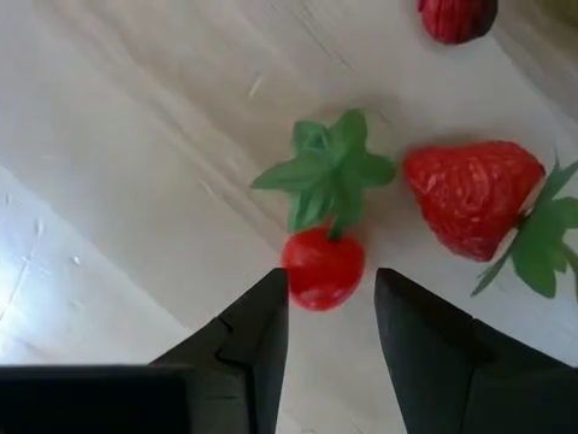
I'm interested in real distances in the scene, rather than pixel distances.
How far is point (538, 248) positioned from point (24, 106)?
159 mm

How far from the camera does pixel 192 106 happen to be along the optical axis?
0.394ft

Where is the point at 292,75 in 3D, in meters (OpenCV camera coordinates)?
(0.001, -0.041, 0.114)

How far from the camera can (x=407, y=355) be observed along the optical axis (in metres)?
0.08

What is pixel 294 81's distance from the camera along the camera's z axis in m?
0.11

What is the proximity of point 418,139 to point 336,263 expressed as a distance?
4.4cm

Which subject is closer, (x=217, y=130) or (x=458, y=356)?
(x=458, y=356)

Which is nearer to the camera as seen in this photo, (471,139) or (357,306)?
(471,139)

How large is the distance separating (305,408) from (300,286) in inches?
2.76

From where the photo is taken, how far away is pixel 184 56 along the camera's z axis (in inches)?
4.55

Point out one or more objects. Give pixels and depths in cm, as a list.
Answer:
- strawberry (476, 197): 9.3 cm
- small tomato (323, 268): 11.2 cm

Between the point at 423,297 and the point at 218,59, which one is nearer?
the point at 423,297

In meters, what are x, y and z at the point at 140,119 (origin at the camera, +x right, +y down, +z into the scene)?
(-0.046, -0.030, 0.123)

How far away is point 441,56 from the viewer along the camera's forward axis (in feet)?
0.35

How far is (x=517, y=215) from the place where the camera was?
9.5 centimetres

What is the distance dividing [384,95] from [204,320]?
100 millimetres

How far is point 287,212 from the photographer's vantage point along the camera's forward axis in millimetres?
128

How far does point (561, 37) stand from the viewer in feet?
0.33
